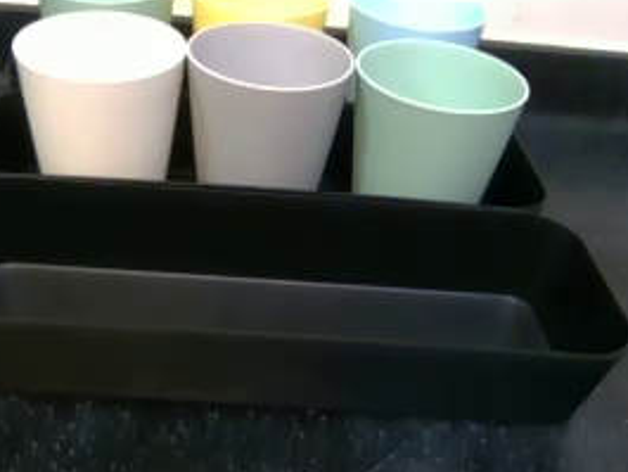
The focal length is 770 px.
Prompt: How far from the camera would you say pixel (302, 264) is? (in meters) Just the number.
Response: 0.342

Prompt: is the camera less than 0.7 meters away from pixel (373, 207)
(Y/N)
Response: Y

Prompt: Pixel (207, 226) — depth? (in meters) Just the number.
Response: 0.329

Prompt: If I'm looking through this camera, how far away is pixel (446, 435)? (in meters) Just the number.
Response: 0.289

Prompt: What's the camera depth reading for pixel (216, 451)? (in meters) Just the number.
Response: 0.269

